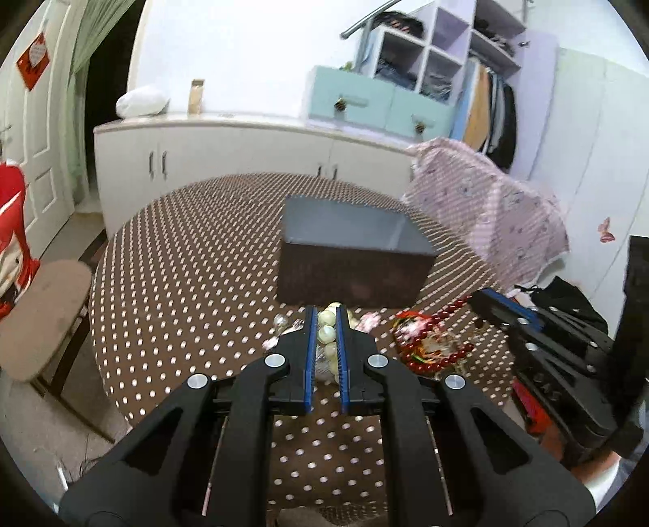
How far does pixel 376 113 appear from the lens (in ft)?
3.326

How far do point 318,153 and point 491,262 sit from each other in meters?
0.843

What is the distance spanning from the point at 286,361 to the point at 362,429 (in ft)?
0.365

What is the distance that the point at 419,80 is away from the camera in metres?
0.944

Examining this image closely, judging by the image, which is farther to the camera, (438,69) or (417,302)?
(438,69)

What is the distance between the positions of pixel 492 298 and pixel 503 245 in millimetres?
907

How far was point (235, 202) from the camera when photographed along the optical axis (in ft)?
1.212

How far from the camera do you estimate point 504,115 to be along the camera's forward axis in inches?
38.93

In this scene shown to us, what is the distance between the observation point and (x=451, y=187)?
0.925m

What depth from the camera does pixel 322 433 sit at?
0.128 metres

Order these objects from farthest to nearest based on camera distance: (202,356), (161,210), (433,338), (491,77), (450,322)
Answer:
(491,77)
(161,210)
(450,322)
(433,338)
(202,356)

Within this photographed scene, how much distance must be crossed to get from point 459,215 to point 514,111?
34.99 inches

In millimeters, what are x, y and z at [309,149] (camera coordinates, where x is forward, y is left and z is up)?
(971, 67, 414)

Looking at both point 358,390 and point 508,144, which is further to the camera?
point 508,144

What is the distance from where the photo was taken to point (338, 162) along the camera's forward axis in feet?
3.366

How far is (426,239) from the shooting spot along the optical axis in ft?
0.783

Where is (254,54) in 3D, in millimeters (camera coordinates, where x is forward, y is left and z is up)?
(1021, 395, 1077)
